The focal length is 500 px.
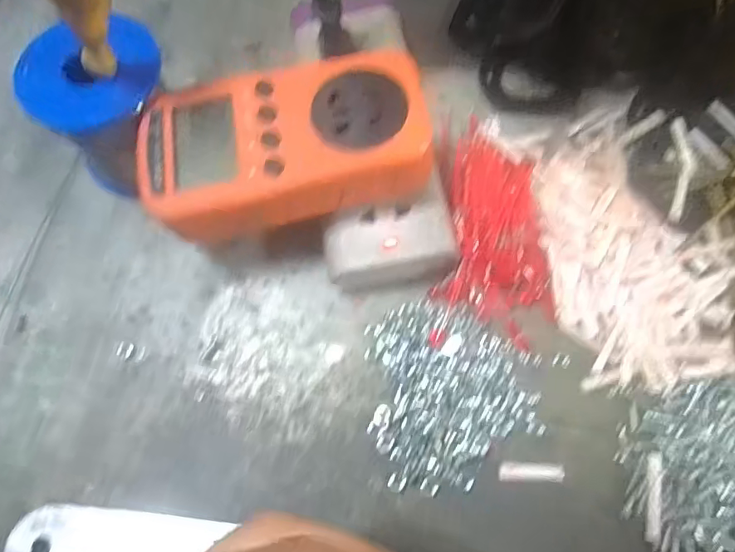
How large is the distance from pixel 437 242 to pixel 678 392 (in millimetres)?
128

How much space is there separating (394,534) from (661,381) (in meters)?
0.14

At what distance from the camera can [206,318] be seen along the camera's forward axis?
0.25 m

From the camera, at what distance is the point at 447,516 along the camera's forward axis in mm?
218

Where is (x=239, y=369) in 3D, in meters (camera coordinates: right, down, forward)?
(-0.062, 0.045, 0.244)

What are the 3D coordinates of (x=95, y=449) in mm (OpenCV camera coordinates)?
(-126, 80, 232)

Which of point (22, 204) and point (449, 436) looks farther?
point (22, 204)

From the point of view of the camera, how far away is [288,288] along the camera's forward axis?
25.8cm

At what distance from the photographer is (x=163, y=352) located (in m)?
0.25

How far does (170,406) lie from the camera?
0.24 m

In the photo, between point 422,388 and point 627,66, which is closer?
point 422,388

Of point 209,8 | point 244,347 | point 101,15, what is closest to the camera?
point 101,15

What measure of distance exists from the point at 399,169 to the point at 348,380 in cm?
10.2

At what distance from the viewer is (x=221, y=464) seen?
0.753 ft

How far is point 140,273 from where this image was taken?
0.26 m

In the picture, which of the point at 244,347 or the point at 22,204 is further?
the point at 22,204

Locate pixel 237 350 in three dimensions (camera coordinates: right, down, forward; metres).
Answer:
(-0.064, 0.037, 0.247)

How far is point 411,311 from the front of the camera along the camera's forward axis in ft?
0.81

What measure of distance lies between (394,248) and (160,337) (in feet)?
0.41

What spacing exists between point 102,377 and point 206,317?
56 mm

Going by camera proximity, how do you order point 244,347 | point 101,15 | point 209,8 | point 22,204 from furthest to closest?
point 209,8 → point 22,204 → point 244,347 → point 101,15

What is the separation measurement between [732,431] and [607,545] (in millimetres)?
73

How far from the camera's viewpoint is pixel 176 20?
32.0cm
